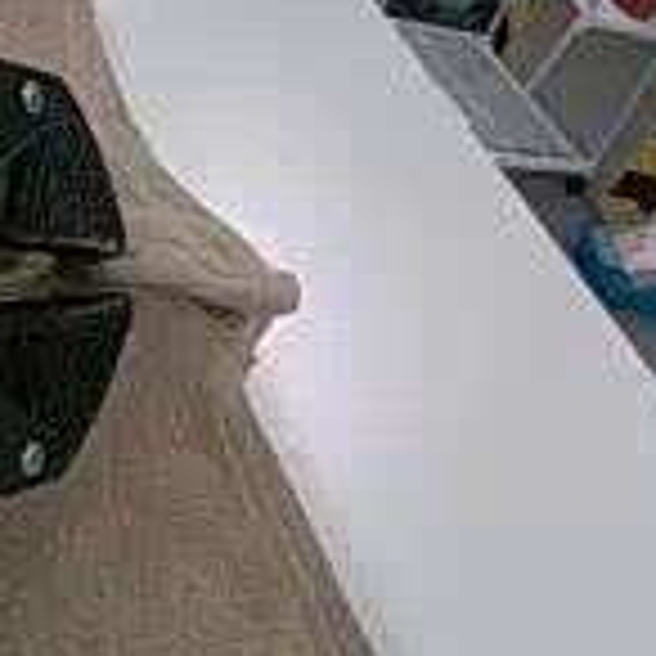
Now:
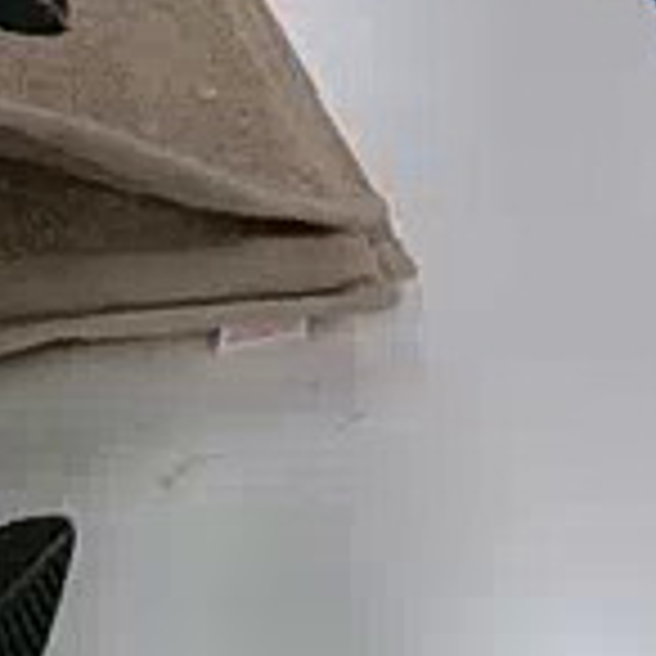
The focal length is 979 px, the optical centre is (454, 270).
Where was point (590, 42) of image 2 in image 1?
[645, 508]
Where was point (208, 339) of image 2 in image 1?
out of view
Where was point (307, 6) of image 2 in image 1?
[347, 513]
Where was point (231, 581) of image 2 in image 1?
out of view
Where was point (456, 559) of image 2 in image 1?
out of view
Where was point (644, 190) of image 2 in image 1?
out of view
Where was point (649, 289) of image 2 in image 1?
out of view
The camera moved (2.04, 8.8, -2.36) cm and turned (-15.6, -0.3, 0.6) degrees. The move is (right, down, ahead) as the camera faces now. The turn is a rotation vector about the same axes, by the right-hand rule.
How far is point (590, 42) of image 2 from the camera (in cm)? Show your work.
Same point in image 1: (645, 508)
Lens distortion: small
With the camera's turn undone = (645, 508) rotated by (15.6, 0.3, -0.6) degrees = (646, 235)
Parallax in y = 235 - 42 = 193 px
Pixels from centre = 235 - 270 = -35 px
Depth = (focal length × move down - pixels from centre × move ahead) / parallax = (979 × 8.8 - (-35) × (-2.36)) / 193 = (8615.2 - 82.6) / 193 = 8532.6 / 193 = 44.2 cm
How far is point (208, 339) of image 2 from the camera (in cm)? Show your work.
Same point in image 1: out of view, so can't triangulate
Depth ≈ 26.5 cm
